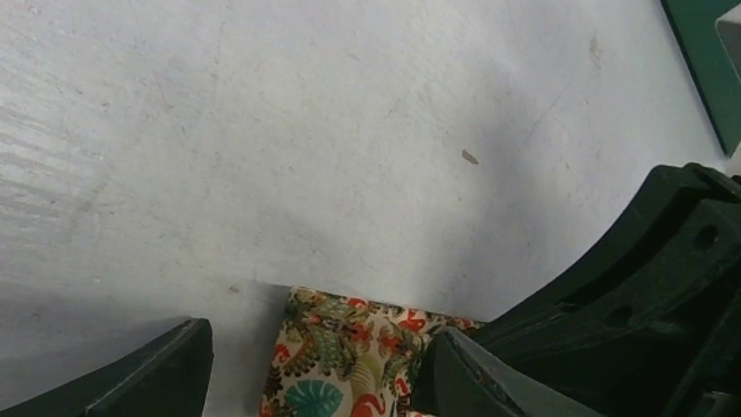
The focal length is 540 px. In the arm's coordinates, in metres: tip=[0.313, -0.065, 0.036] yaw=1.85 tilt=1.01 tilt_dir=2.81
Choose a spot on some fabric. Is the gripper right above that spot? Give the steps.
Fabric: at (348, 353)
Going straight down, the gripper lands at: (294, 329)
Offset right in the image ≈ 0.013 m
Offset up in the image ≈ -0.008 m
Image right, in the arm's axes = (cos(yaw), sin(yaw)) = (cos(1.85), sin(1.85)) = (-0.276, 0.961)
Image up, in the arm's axes = (-sin(yaw), cos(yaw)) = (-0.961, -0.276)
Move = offset right × image right + offset up × image up = 0.013 × (-0.276, 0.961) + (-0.008) × (-0.961, -0.276) = (0.004, 0.015) m
Target = tip + move = (0.313, -0.065) + (0.004, 0.015) = (0.317, -0.050) m
Length of the move = √(0.004² + 0.015²) = 0.016 m
Lined up (within 0.02 m)? 0.016 < 0.02, so yes
